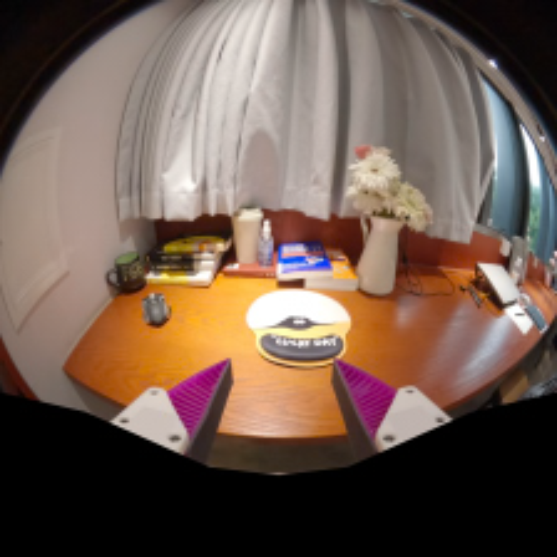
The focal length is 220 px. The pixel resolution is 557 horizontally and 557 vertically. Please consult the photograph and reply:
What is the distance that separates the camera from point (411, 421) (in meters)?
0.064

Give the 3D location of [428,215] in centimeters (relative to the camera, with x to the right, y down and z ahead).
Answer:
(38.0, -15.9, 43.7)

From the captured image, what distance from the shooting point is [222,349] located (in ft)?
1.121

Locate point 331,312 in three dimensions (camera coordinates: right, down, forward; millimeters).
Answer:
(106, 68, 425)

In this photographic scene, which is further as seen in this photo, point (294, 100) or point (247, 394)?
point (294, 100)

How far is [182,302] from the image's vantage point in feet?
1.488

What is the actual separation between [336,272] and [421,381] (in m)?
0.333

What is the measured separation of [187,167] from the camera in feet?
1.606

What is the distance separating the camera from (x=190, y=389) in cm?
10.5

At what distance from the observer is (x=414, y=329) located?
1.218ft

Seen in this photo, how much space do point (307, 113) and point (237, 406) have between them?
0.652 meters

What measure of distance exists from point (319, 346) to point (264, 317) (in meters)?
0.124

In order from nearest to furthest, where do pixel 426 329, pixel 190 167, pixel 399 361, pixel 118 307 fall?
1. pixel 399 361
2. pixel 426 329
3. pixel 118 307
4. pixel 190 167

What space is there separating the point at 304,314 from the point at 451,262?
65.5 centimetres

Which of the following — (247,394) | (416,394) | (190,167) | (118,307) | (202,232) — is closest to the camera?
(416,394)

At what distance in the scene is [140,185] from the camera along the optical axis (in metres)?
0.496

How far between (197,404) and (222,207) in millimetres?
526

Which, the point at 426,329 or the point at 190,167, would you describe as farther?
the point at 190,167

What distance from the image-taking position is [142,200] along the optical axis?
1.675 ft

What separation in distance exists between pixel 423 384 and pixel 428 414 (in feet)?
0.881

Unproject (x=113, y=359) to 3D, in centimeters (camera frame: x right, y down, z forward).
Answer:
(-30.1, 14.8, 28.5)

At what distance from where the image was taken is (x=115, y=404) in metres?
0.217

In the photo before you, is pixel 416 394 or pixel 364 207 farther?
pixel 364 207
